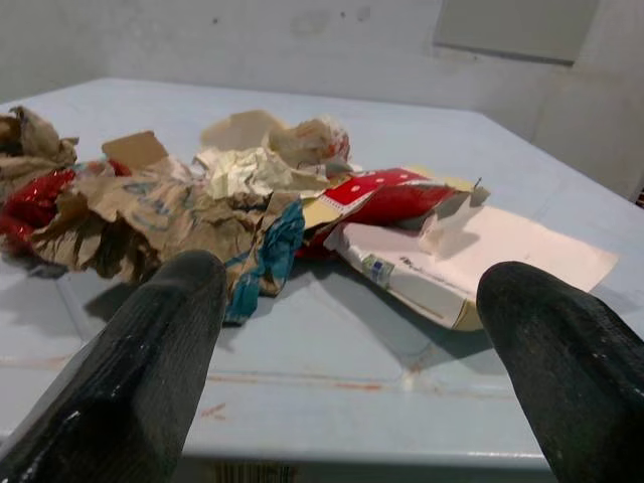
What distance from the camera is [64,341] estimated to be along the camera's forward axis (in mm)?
181

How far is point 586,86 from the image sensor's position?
33.85 inches

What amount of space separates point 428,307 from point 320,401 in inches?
2.65

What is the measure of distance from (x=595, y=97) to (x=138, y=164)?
94.8 centimetres

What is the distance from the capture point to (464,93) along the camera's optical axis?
0.864 metres

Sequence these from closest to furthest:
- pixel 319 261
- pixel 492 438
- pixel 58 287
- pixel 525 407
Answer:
1. pixel 525 407
2. pixel 492 438
3. pixel 58 287
4. pixel 319 261

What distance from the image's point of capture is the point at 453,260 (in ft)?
0.919

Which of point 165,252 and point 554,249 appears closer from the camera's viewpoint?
point 165,252

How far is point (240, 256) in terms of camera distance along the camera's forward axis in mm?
215

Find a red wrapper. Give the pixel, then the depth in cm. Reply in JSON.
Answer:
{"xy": [387, 198], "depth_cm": 27.0}

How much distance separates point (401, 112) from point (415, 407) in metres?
0.732

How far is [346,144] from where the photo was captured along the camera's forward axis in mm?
328

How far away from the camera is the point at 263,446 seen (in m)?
0.149

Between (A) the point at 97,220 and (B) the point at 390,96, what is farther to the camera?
(B) the point at 390,96

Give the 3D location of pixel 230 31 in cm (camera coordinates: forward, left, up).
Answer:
(82.7, 19.1, 42.8)

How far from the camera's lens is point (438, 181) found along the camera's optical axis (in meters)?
0.295

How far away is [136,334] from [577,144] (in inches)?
41.62

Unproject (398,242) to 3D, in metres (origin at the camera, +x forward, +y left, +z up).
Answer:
(0.269, -0.048, 0.001)
